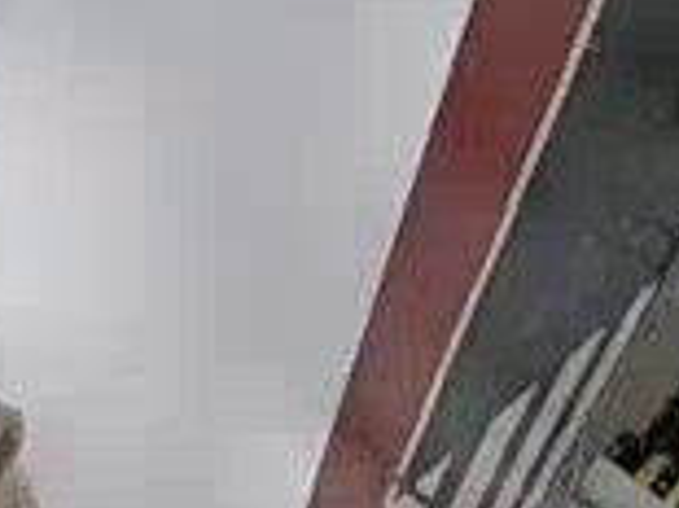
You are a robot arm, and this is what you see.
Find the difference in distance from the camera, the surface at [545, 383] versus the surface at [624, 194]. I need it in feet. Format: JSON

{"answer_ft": 2.5}

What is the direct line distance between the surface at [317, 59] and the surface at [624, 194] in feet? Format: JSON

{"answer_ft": 14.2}

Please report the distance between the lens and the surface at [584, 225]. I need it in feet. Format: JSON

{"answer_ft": 13.9}

